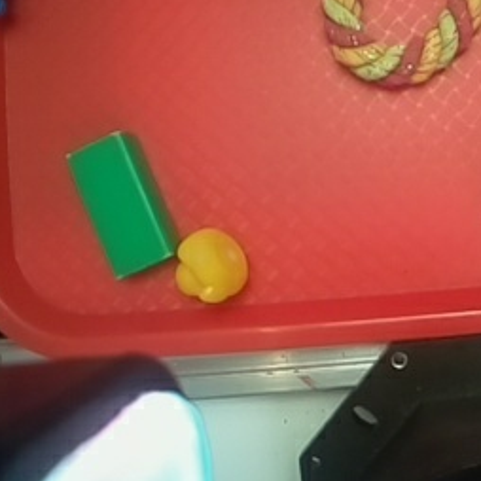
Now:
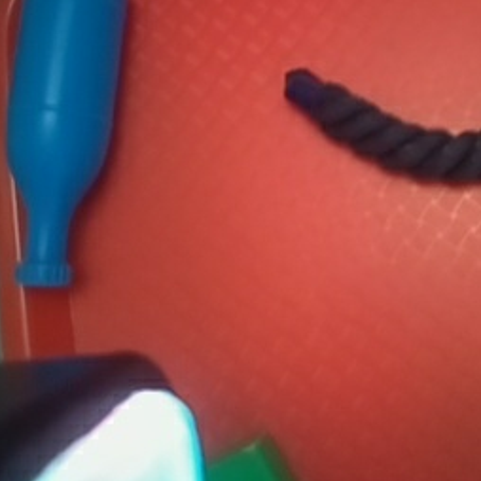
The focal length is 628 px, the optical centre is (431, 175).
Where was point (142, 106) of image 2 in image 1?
out of view
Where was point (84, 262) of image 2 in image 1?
[15, 5]
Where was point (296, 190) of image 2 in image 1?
out of view
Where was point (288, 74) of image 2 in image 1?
out of view
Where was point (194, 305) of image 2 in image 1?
[88, 41]
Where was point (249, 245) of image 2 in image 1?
[132, 1]
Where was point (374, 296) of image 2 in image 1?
[217, 44]
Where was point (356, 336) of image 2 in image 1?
[201, 71]
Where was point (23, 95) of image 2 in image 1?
out of view
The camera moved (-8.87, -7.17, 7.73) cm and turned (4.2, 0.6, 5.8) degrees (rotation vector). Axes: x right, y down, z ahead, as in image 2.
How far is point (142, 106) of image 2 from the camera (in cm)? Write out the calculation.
Match in image 1: out of view, so can't triangulate
Estimated depth ≈ 22.7 cm
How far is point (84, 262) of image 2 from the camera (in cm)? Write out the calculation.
Match in image 1: (15, 5)
Lens distortion: too large to triangulate
Estimated depth ≈ 21.9 cm
